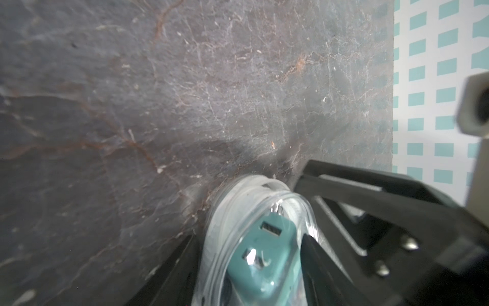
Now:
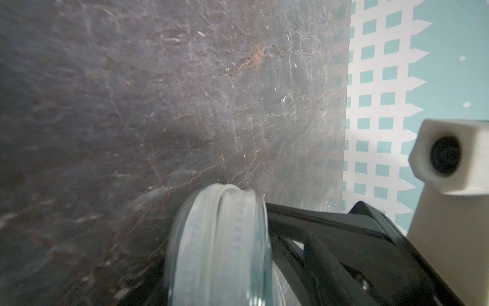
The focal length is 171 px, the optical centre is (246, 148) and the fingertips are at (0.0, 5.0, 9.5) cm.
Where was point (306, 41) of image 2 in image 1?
[344, 45]
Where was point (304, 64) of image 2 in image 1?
[343, 66]
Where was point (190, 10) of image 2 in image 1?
[252, 35]
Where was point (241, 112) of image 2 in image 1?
[287, 110]
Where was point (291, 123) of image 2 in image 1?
[331, 121]
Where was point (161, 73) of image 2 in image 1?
[235, 82]
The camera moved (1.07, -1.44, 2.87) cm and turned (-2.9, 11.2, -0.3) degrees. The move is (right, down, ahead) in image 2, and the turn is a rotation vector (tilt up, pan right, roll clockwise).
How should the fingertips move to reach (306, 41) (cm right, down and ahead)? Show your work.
Same point in image 1: (344, 45)
Lens distortion: small
With the camera's turn undone = (344, 45) rotated by (2.9, -11.2, 0.3) degrees = (306, 43)
Disparity in y = 43 − 41 = 2 px, too small to triangulate
Estimated depth ≈ 21.9 cm
Right of the camera ≈ 7.7 cm
Down from the camera ≈ -12.9 cm
Offset = (right, down, depth) − fingertips = (7.7, -12.9, 21.9) − (0.0, 5.0, 9.5) = (7.7, -17.9, 12.4) cm
Between the fingers? no
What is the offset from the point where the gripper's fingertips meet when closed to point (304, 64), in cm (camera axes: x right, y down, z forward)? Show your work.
Same point in image 1: (343, 66)
Lens distortion: small
With the camera's turn undone = (343, 66) rotated by (2.9, -11.2, 0.3) degrees = (305, 63)
Disparity in x = 305 − 304 = 1 px, too small to triangulate
Estimated depth ≈ 21.8 cm
Right of the camera ≈ 7.4 cm
Down from the camera ≈ -10.1 cm
Offset = (right, down, depth) − fingertips = (7.4, -10.1, 21.8) − (0.0, 5.0, 9.5) = (7.4, -15.1, 12.3) cm
Between the fingers? no
